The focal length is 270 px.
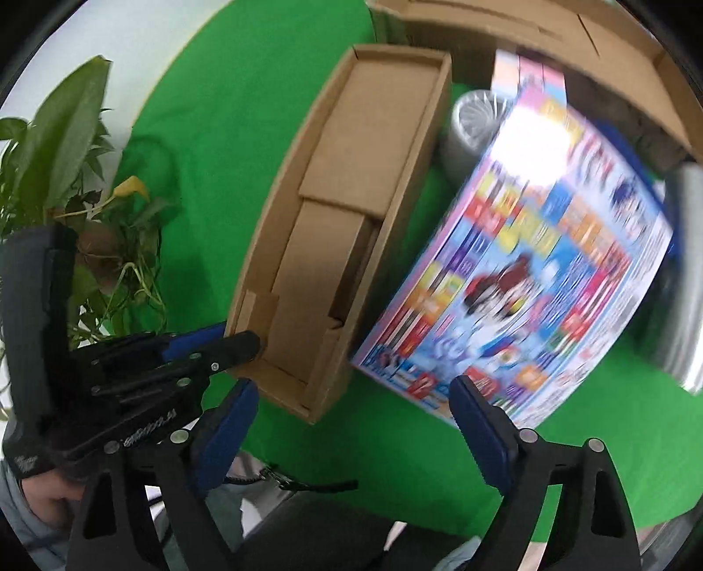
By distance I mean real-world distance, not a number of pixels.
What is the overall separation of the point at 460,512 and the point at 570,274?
20.4 centimetres

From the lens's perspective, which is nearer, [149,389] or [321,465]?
[149,389]

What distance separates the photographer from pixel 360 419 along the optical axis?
0.625 ft

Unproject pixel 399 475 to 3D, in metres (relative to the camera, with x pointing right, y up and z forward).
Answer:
(0.038, -0.137, 0.181)

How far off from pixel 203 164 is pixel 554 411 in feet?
1.34

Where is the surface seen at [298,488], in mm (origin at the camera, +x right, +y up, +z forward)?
(-51, -175, 208)

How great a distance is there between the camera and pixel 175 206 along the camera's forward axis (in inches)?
9.86

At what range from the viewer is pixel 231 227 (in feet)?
0.73

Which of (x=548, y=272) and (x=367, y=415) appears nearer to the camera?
(x=548, y=272)

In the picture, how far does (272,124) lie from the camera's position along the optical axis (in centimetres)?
21.7

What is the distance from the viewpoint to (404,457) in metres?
0.18

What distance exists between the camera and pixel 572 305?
97 millimetres

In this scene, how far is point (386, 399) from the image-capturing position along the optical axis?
18.6 cm

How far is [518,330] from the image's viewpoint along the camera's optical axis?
109mm

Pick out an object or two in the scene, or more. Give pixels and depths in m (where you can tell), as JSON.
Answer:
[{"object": "long brown cardboard box", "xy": [352, 176]}, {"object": "colourful picture box", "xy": [527, 272], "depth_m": 0.101}, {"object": "large open carton", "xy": [615, 57]}, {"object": "white round fan", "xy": [470, 128], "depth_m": 0.114}]

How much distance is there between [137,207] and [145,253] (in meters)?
0.10

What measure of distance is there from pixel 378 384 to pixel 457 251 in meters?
0.12

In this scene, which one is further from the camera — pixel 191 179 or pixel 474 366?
pixel 191 179
